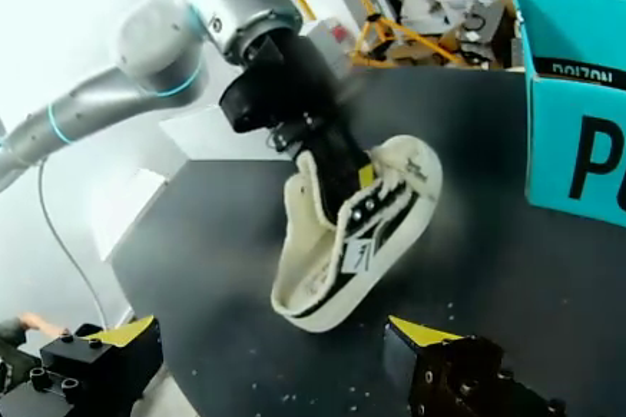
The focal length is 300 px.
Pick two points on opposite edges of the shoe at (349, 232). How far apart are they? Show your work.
True span: about 13.8 cm
Edge pixels: (288, 225), (415, 241)
Apparent span = sqrt((415 - 288)^2 + (241 - 225)^2) = 128 px
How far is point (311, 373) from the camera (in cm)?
28.1
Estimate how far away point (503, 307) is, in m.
0.207
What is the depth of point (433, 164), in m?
0.296
